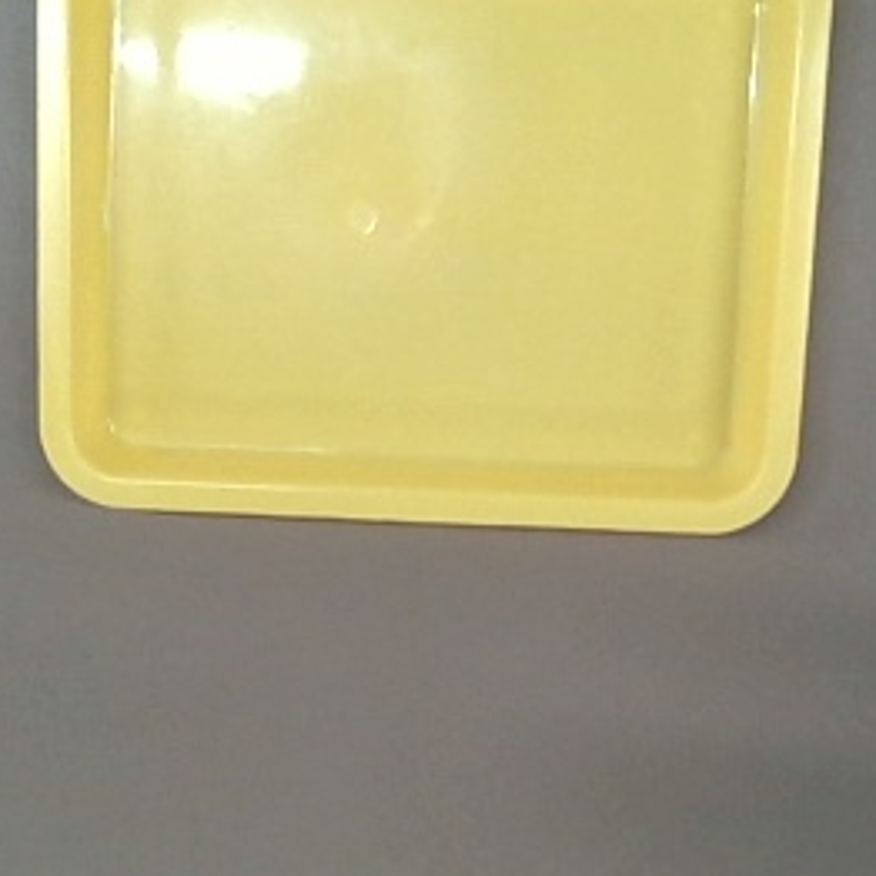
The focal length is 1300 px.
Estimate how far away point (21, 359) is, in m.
0.601
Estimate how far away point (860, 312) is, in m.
0.580
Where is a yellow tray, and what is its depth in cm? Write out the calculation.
Position in the image: (426, 225)
Endpoints: (41, 197), (813, 221)
Span in the image = sqrt((813 - 41)^2 + (221 - 197)^2) = 772 px
True span ≈ 33.7 cm
Depth = focal length * true span / span in the image = 1300 * 33.7 / 772 = 56.7 cm
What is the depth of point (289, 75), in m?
0.577
